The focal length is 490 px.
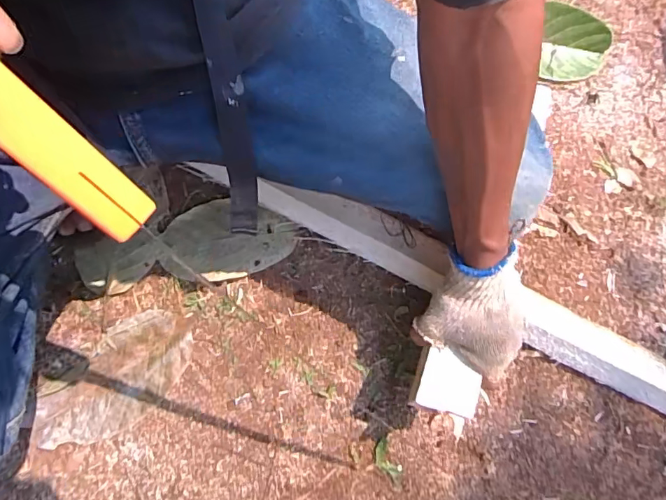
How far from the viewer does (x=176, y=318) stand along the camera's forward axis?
568 millimetres

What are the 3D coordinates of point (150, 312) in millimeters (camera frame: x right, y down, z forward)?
(-212, 73, 569)

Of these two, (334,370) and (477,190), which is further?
(334,370)

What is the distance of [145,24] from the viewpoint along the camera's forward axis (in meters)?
0.333

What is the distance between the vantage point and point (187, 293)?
0.574 metres

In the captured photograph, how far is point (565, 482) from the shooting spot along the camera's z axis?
0.532 m

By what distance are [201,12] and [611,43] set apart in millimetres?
580

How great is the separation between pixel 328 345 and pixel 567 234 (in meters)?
0.319

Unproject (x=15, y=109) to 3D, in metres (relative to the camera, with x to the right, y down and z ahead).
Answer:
(-0.122, -0.054, 0.188)

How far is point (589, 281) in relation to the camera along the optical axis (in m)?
0.582

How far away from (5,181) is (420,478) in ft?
1.572

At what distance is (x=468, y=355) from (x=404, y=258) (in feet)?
0.443

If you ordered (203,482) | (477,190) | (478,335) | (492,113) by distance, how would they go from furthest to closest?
(203,482)
(478,335)
(477,190)
(492,113)

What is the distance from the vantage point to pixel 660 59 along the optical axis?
667 millimetres

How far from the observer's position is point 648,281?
23.02 inches

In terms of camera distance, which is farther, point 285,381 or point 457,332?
point 285,381

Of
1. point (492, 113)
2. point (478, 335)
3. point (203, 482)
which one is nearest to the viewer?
point (492, 113)

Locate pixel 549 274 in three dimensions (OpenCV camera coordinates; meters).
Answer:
(0.258, 0.030, 0.584)

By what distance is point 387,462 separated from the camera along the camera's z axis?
54.0cm

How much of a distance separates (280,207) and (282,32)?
0.771ft

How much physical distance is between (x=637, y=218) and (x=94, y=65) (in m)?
0.609

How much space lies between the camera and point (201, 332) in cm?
56.7

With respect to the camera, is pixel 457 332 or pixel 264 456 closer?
pixel 457 332
